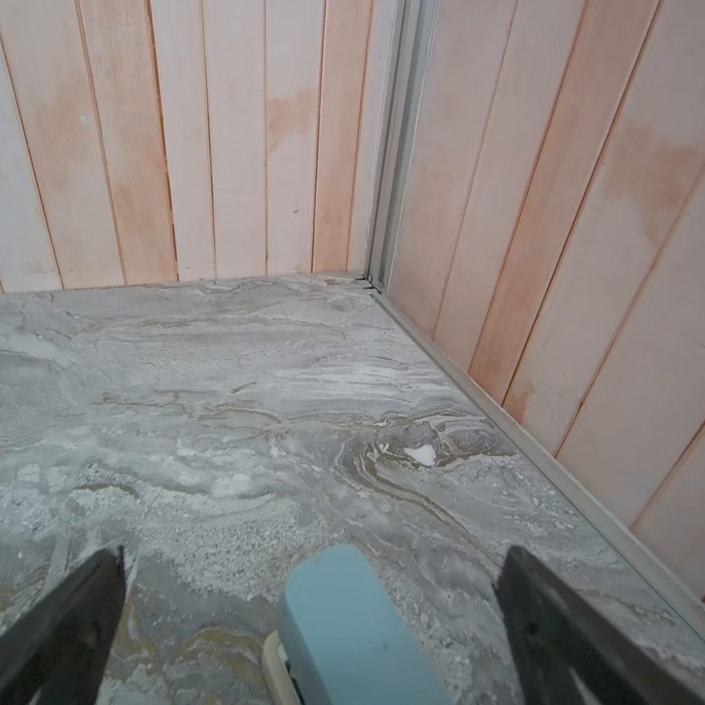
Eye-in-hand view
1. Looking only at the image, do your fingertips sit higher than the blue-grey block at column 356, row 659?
yes
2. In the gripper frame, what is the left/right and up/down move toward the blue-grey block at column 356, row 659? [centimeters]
right by 1.3 centimeters / down by 4.9 centimeters
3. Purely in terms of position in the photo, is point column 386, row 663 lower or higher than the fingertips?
lower
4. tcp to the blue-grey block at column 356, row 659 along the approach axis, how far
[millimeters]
7 millimeters
